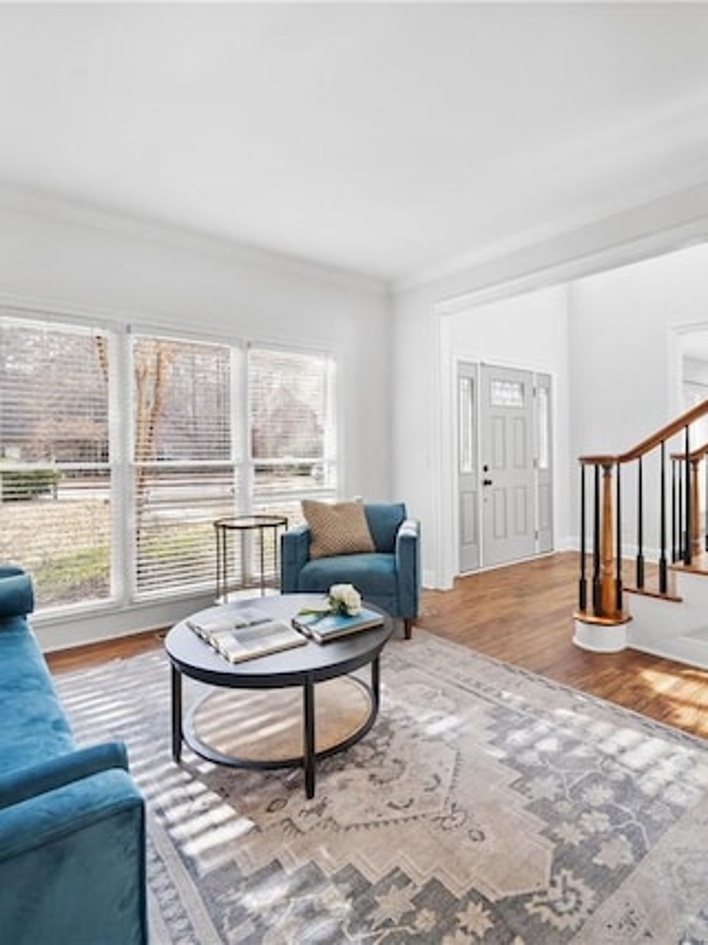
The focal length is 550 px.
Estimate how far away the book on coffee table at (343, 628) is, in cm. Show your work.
Edges: (292, 626), (385, 621)
Actual span ≈ 37.1 cm
Span in the image = √((385 - 292)² + (626 - 621)²) = 93 px
Depth = focal length · actual span / span in the image = 550 · 37.1 / 93 = 219.4 cm
